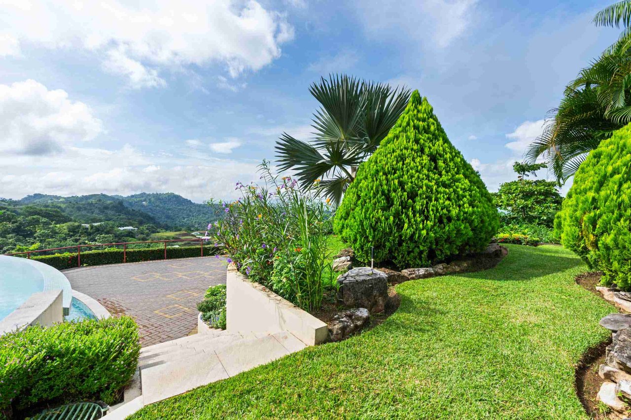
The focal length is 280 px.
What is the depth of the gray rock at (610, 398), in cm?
182.1
